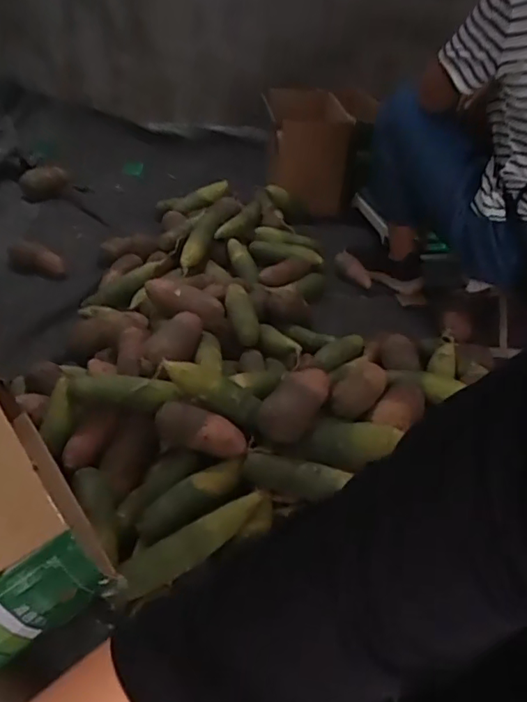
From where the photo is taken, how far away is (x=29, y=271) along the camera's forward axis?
1401 millimetres

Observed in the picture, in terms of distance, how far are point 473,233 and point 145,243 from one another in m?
0.795

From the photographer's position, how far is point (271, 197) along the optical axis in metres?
1.663

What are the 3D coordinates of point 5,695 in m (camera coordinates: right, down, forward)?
(-0.308, 0.412, 0.652)

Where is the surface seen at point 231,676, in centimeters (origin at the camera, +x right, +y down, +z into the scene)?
(-1.3, 13.7, 22.9)

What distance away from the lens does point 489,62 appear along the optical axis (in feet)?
3.175

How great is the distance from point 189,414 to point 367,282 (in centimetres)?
79.7

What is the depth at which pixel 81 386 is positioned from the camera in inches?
35.04

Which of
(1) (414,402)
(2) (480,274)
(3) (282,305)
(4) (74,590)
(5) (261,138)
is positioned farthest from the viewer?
(5) (261,138)

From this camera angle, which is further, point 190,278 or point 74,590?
point 190,278

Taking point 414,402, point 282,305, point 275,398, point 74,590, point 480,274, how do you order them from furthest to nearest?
point 282,305 > point 480,274 > point 414,402 > point 275,398 > point 74,590

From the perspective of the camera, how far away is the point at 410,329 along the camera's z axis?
1400mm

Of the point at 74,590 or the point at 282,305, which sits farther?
the point at 282,305

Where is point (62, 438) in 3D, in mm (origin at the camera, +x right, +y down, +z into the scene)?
(-322, 140, 874)

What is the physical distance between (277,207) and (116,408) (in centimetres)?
98.9

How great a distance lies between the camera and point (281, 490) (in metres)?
0.808

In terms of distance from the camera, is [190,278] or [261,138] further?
[261,138]

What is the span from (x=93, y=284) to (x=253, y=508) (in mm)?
850

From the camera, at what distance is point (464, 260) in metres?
1.144

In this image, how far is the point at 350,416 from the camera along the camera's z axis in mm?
880

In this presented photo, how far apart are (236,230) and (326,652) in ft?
4.268

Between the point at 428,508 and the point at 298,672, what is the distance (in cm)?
9.3

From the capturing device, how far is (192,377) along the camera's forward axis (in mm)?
838
